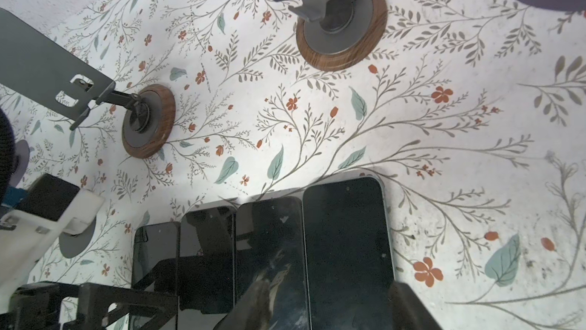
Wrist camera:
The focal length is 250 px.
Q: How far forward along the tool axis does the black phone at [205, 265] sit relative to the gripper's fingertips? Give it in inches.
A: About 4.4 inches.
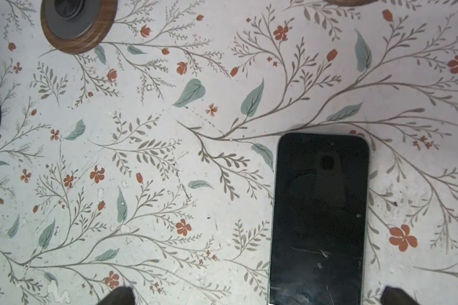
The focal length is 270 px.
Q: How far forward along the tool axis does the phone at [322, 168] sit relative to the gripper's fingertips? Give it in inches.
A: About 4.6 inches.
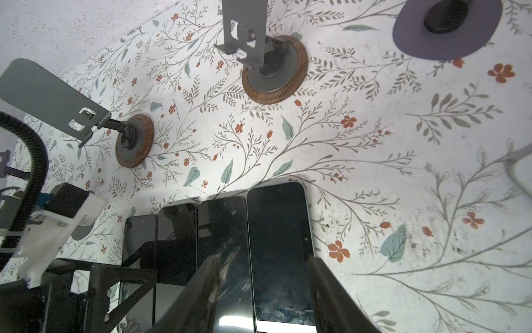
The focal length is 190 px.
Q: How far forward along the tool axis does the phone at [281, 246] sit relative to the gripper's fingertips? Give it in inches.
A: About 2.9 inches.
